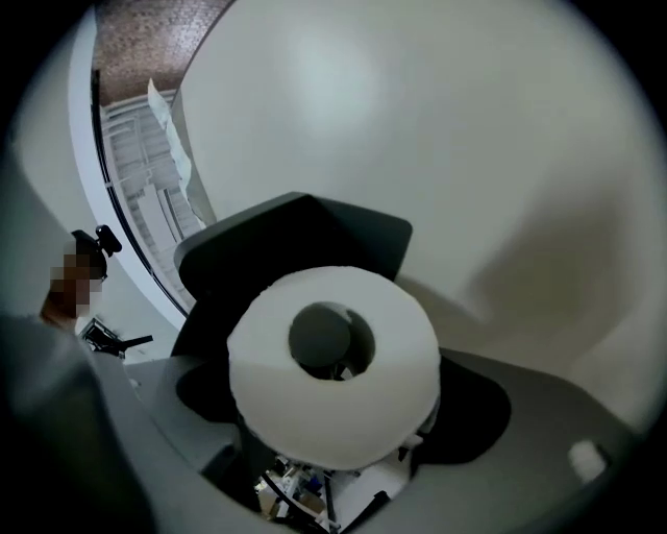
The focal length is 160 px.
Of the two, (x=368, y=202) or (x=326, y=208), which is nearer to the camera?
(x=368, y=202)

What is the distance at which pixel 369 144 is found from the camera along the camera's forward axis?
0.072 meters

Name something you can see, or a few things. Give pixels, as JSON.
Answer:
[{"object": "toilet paper roll", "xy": [336, 428]}, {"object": "black holder", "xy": [298, 235]}]

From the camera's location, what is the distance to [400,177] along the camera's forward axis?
75mm

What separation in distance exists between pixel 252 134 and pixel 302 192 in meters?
0.079

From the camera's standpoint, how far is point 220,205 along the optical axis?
27.9cm

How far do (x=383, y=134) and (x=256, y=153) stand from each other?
12.3 cm

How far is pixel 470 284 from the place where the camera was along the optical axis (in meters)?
0.083

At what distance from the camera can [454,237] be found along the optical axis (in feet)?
0.247

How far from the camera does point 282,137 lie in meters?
0.097

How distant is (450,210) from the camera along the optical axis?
6.9 cm

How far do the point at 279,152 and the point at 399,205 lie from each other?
0.340 ft

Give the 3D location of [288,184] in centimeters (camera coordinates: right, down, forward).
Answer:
(-4.1, -7.2, 12.6)

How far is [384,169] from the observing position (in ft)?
0.254

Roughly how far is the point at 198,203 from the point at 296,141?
37.9cm

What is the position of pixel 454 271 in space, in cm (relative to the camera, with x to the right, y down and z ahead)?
(7.7, 0.3, 8.6)

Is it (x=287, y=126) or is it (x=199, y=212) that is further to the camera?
(x=199, y=212)
